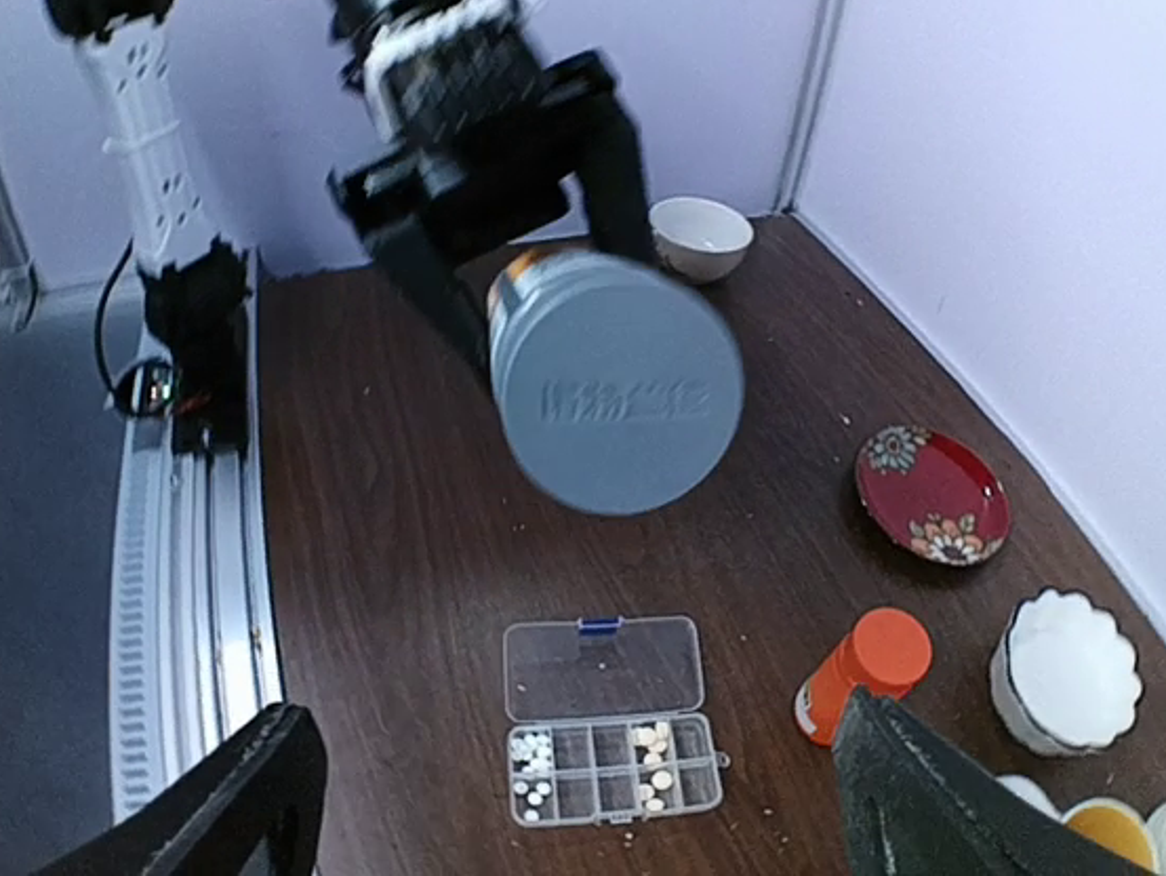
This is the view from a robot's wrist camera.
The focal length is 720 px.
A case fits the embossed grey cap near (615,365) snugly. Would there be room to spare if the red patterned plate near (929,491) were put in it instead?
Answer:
no
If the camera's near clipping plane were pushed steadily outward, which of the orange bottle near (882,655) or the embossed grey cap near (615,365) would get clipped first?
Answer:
the embossed grey cap
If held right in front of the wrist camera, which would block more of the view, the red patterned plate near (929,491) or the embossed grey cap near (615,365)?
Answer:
the red patterned plate
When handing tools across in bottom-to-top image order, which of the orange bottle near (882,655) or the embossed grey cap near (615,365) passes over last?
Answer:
the embossed grey cap
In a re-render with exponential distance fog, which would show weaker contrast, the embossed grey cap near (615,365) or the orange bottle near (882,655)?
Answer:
the orange bottle
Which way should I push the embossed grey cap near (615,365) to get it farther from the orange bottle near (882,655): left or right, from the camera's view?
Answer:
left
